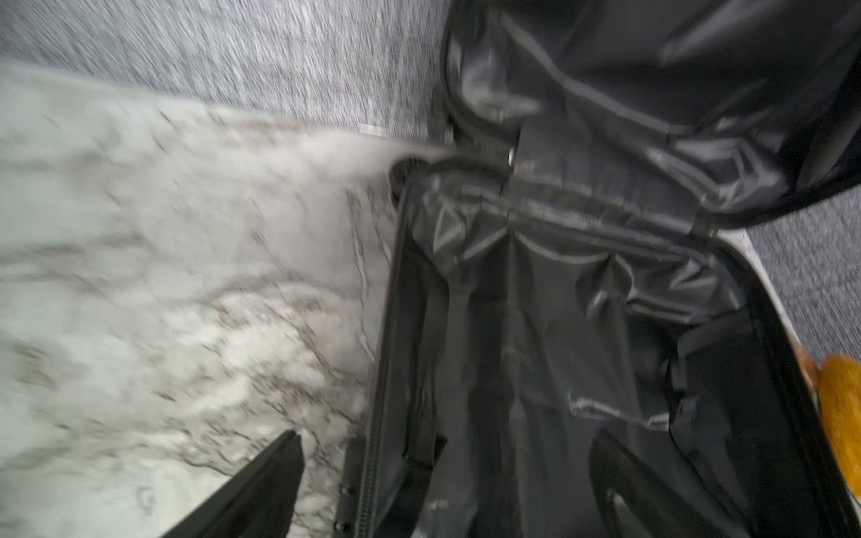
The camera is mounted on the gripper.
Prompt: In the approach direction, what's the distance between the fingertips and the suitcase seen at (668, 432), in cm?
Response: about 17.0 cm

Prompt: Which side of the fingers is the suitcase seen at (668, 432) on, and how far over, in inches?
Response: right 10.4 in

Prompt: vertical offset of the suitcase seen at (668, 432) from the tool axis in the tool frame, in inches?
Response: down 8.7 in

